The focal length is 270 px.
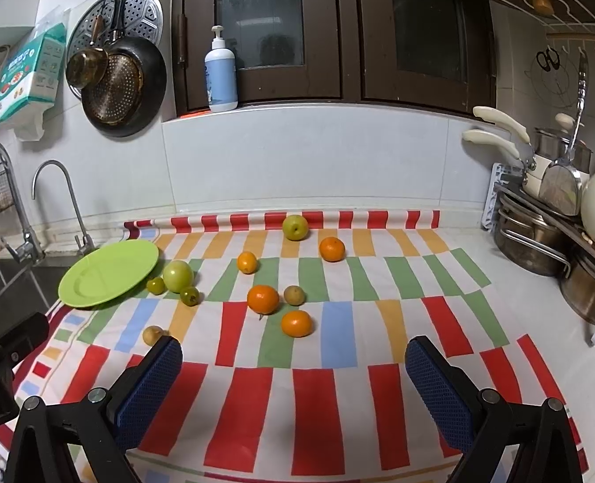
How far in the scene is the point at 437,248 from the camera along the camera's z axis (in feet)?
1.54

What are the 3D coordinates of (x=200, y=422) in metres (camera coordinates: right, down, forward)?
(-0.092, 0.169, 0.203)

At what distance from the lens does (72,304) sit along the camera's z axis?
1.060 ft

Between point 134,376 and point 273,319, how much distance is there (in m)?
0.27

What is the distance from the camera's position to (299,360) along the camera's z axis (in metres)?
0.27

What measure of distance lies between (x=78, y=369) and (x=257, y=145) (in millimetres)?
486

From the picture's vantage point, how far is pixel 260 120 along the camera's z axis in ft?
1.58

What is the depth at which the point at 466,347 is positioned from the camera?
0.27 metres

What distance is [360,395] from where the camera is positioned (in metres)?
0.23

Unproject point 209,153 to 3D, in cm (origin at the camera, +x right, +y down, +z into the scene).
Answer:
(-17.7, -17.9, 51.1)

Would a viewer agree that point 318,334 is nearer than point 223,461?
No

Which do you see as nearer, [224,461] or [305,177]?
[224,461]

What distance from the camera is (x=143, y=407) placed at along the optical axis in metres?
0.07

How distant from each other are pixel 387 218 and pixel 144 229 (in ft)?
1.78

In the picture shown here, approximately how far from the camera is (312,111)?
473mm

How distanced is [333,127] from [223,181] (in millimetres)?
245

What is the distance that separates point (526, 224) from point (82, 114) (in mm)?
974

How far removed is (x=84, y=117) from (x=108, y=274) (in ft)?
1.28

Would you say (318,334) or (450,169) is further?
(450,169)

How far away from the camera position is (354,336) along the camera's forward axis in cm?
30.3

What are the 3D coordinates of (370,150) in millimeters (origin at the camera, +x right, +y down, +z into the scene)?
(145, -181, 505)

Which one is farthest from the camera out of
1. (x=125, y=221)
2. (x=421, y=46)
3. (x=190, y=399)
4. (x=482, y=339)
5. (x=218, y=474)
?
(x=125, y=221)

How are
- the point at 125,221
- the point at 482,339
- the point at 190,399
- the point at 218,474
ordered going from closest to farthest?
the point at 218,474 → the point at 190,399 → the point at 482,339 → the point at 125,221
